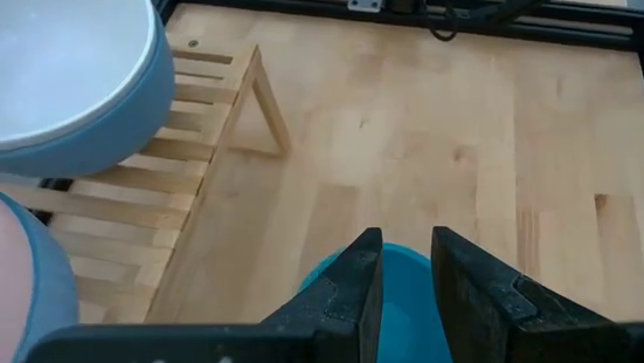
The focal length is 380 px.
- In the left-right direction, how far is the light blue bowl at pixel x=414, y=360 from the fingers (cm)?
- Right: 2.5 cm.
- In the left-right direction, how far is the white bowl at pixel x=76, y=9 from the fingers (cm)?
- Left: 21.7 cm.
- In this wrist-cam shot, should you move up or down to point straight at the light blue bowl at pixel x=414, y=360?
- Down.
